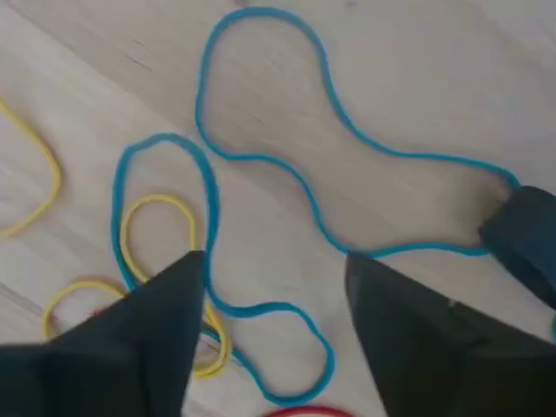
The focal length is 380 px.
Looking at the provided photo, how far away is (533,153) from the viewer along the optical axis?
14.8 cm

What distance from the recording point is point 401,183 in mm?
147

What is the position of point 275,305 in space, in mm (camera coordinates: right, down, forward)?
(-2, 40, 155)

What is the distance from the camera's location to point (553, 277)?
133 mm

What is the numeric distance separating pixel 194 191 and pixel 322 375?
9.7 cm

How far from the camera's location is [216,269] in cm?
14.9

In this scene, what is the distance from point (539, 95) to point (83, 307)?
193 millimetres

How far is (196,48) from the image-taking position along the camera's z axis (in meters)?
0.129

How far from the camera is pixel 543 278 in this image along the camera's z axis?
0.142 m

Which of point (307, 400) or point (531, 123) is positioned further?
point (307, 400)

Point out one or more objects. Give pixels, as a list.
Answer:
- wide dark band (544, 242)
- blue band (202, 94)

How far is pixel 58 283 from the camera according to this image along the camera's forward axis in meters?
0.145

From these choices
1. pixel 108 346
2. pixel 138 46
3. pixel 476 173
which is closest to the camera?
pixel 108 346

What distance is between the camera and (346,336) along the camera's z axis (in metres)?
0.161

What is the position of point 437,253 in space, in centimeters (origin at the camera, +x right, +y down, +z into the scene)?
(6.3, 1.8, 15.5)

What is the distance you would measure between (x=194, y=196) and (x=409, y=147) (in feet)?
0.271

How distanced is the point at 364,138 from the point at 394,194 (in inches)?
0.97

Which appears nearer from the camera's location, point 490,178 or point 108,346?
point 108,346
